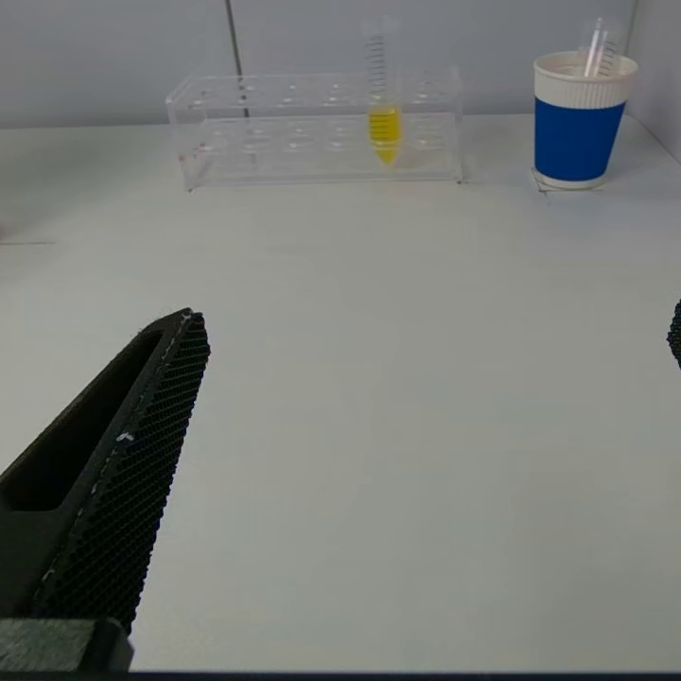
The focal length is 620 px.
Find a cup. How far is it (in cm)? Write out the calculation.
Pixel: (578, 100)
Edge pixels: (585, 77), (585, 188)
Apparent size = 188 - 77 = 111 px
Actual size: about 8.7 cm
Depth = focal length * actual size / apparent size = 620 * 8.7 / 111 = 48.6 cm
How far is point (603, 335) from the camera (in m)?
0.347
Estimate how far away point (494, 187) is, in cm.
50.6
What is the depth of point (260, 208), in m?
0.488
